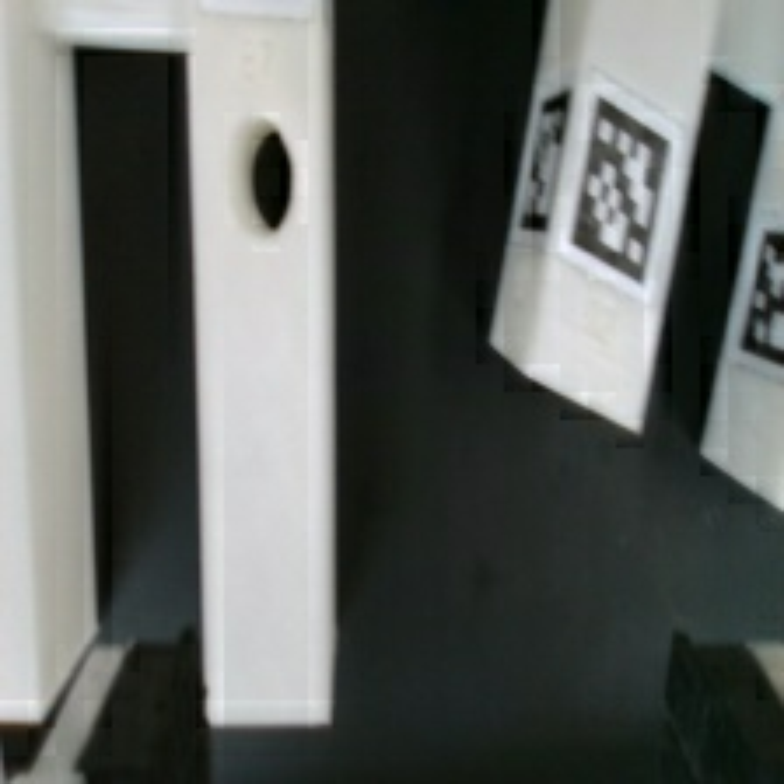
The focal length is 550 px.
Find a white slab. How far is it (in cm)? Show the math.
Position in the image: (582, 327)
Endpoints: (521, 187), (679, 216)
Size in pixels = √((679 − 521)² + (216 − 187)²) = 161 px
True size ≈ 3.9 cm
Distance = focal length × true size ÷ size in pixels = 550 × 3.9 ÷ 161 = 13.3 cm
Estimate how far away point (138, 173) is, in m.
0.15
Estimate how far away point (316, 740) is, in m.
0.17
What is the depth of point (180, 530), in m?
0.16
